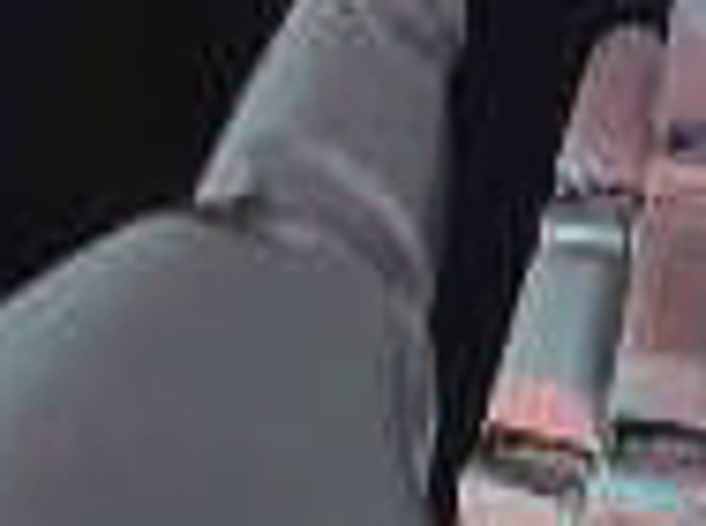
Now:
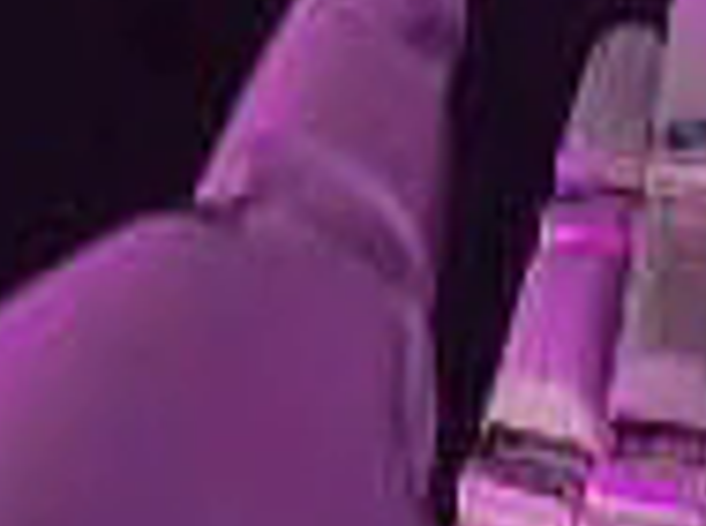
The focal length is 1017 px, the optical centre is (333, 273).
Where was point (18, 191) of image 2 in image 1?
[96, 135]
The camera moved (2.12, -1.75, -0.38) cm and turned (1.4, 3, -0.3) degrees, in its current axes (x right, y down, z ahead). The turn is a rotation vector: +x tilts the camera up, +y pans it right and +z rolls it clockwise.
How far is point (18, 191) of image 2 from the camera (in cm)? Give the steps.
In image 1: (96, 135)
Lens distortion: too large to triangulate
Estimated depth: about 78.5 cm
